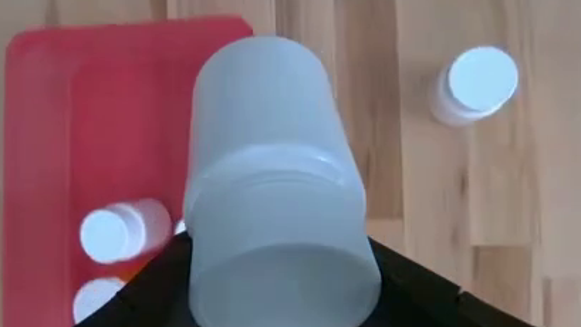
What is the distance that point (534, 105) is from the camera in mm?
332

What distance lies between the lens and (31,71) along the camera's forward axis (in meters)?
0.328

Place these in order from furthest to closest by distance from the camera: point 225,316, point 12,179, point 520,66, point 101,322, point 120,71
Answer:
point 120,71 > point 520,66 > point 12,179 > point 225,316 > point 101,322

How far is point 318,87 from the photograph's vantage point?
0.385 feet

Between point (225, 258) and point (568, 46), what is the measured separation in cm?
33.4

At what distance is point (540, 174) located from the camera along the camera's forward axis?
330 mm

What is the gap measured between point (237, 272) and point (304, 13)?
1.005ft

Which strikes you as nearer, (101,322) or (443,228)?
(101,322)

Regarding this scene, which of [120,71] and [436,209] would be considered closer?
[436,209]

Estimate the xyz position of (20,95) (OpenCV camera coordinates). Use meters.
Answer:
(-0.200, -0.050, 0.318)

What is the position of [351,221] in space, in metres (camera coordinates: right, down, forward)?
(0.011, 0.011, 0.086)

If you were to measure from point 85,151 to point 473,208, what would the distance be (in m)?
0.306

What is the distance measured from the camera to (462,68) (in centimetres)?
27.0

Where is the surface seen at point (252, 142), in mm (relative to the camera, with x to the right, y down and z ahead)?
(-8, -4, 92)

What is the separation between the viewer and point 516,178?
332 mm

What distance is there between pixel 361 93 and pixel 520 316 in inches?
7.42

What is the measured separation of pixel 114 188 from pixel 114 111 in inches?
2.53

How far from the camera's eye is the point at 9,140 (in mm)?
309

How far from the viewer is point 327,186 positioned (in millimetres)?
89

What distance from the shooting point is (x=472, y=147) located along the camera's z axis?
336 mm

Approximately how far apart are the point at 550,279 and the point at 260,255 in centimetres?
31.4

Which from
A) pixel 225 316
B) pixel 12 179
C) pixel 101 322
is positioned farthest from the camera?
pixel 12 179

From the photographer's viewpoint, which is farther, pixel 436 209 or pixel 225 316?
pixel 436 209
